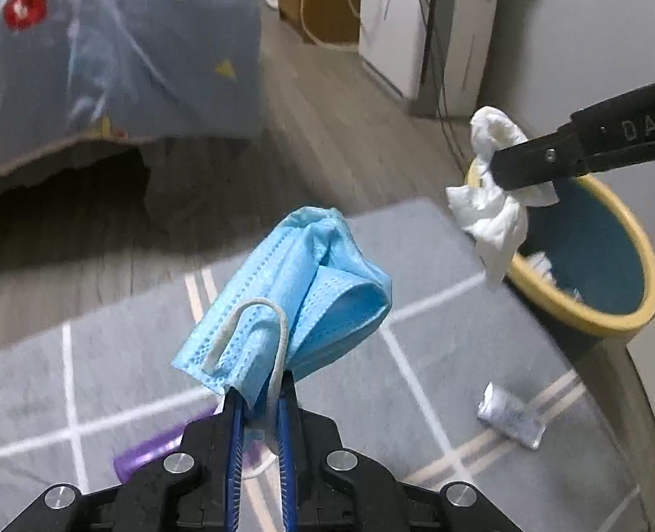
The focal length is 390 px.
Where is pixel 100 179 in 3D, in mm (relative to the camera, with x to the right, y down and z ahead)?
(-504, -206, 751)

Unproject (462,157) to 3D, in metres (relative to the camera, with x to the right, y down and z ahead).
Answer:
(0.337, -0.265, 0.884)

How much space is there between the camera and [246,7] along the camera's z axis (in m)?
0.46

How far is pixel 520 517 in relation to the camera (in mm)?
202

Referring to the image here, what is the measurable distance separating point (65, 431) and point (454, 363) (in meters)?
0.30

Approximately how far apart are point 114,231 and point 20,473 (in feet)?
1.81

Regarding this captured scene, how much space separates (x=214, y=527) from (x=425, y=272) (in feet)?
0.98

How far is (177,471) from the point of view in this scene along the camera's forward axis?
65mm

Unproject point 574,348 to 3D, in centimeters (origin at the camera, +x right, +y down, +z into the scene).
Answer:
(25.0, 7.5, 32.2)

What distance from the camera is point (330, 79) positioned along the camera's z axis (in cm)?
112.8

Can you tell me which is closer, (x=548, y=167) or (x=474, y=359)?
(x=548, y=167)

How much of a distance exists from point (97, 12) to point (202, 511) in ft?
1.95

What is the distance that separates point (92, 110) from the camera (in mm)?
455

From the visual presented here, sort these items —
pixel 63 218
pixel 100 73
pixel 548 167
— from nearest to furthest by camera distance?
pixel 548 167 < pixel 100 73 < pixel 63 218

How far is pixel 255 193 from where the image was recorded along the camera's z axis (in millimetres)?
737

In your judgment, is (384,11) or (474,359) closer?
(474,359)

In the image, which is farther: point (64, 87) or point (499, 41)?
point (499, 41)

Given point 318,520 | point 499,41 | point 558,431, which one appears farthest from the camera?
point 499,41

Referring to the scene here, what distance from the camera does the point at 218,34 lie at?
46.2cm

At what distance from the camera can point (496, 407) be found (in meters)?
0.25

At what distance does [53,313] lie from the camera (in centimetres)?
52.5

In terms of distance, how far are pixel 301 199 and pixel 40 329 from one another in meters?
0.53

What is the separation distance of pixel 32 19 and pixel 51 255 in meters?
0.45
